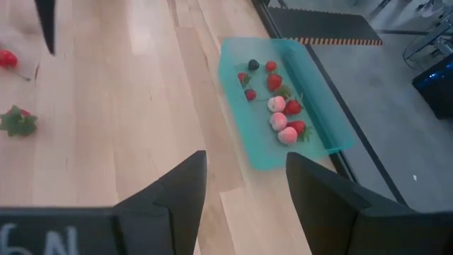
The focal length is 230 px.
(1) how far forward must the claw go to be level with the red strawberry at (274, 78)
Give it in centimetres.
Solution: About 38.7 cm.
(2) Am I, at my fingertips, closer than 60 cm to the produce at (279, 120)?
Solution: yes
(3) The red strawberry at (274, 78), left of the hand or right of it?
Solution: Right.
